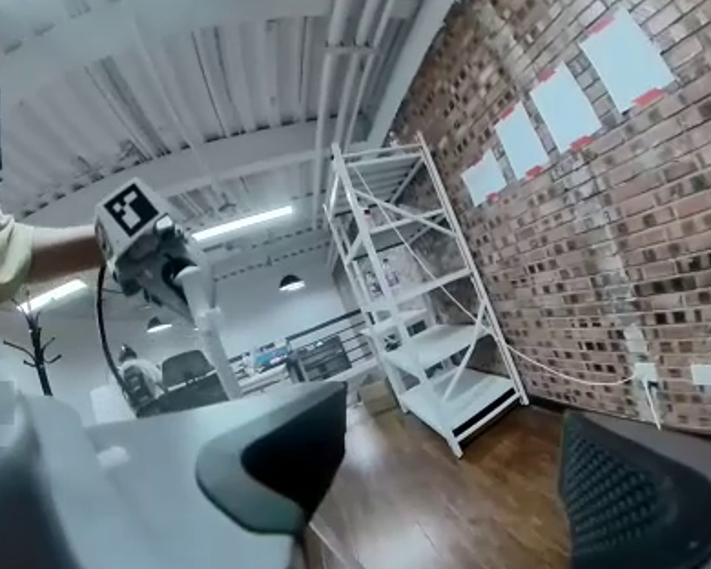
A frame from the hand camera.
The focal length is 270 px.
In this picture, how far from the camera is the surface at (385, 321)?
Depth: 275 centimeters.
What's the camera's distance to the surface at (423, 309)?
I'd estimate 267 centimeters.
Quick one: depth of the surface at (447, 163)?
Estimated at 153 centimeters.
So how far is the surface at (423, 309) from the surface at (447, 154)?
They're about 158 centimeters apart.
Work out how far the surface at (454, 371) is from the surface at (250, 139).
The distance is about 289 centimeters.
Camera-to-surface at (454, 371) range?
Estimated at 227 centimeters.
